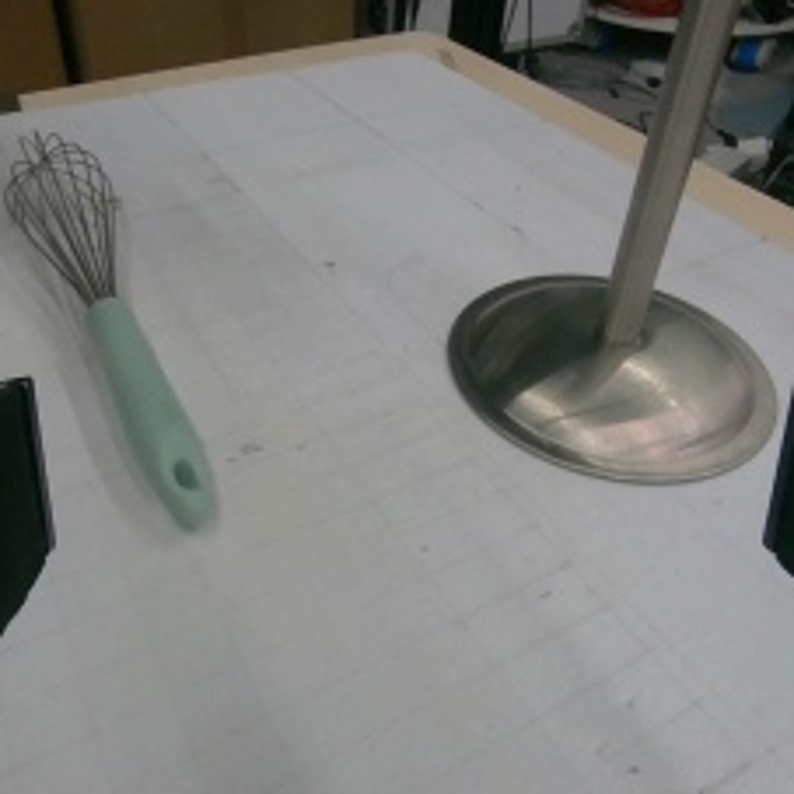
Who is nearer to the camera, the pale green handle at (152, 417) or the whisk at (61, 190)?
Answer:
The pale green handle
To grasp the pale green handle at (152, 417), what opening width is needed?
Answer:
About 2.3 cm
